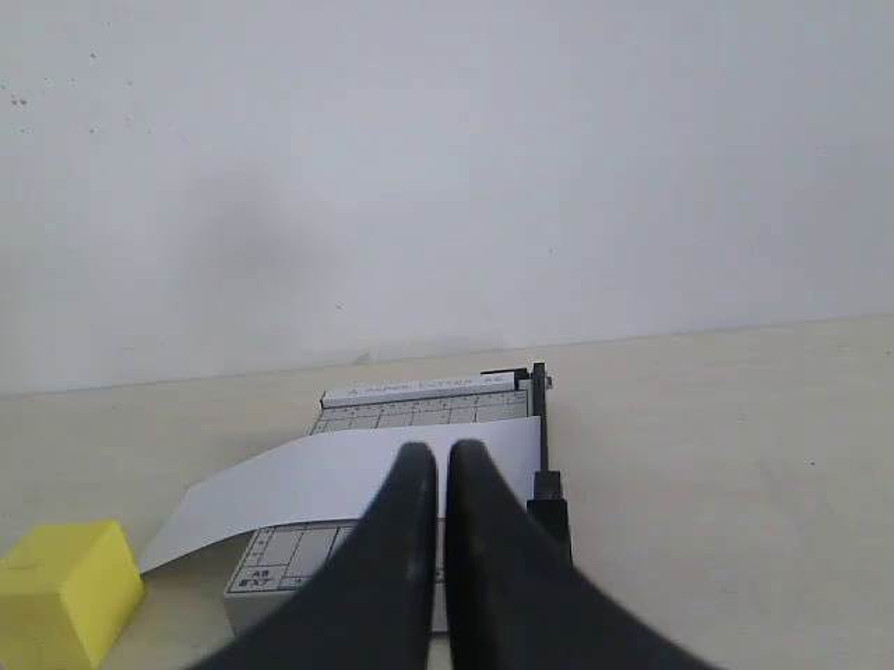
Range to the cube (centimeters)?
39.1
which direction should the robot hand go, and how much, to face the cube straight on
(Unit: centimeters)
left: 20.8 / down: 20.9
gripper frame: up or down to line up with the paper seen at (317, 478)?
down
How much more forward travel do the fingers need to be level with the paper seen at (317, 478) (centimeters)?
30.5
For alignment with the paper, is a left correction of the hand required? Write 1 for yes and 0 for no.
1
